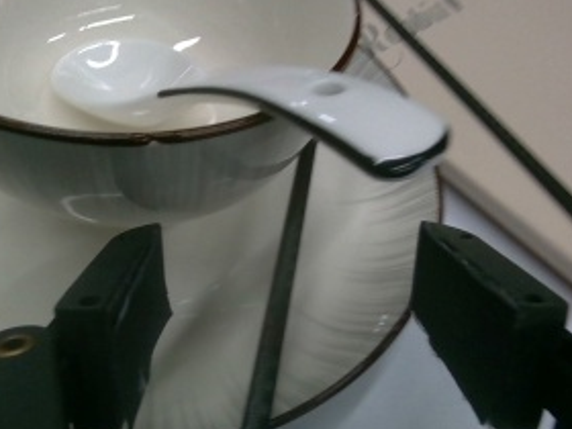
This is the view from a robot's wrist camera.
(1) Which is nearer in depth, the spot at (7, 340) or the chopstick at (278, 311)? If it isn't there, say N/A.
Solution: spot at (7, 340)
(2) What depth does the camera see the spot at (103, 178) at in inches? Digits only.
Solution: 3.2
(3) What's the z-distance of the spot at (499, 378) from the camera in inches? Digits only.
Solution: 2.8
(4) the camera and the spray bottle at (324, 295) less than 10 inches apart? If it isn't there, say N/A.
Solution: N/A
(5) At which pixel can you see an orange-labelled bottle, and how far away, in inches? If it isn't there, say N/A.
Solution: N/A
